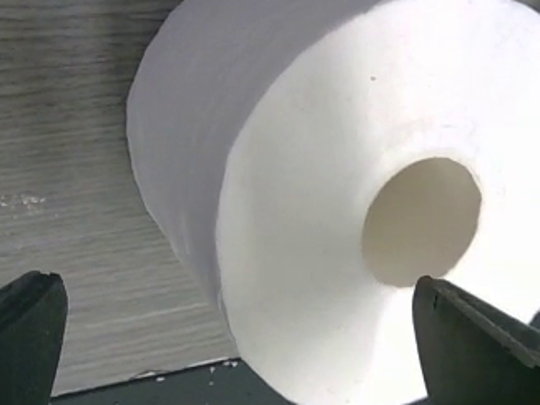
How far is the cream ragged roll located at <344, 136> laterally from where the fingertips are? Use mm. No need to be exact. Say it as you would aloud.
Twenty-three millimetres right.
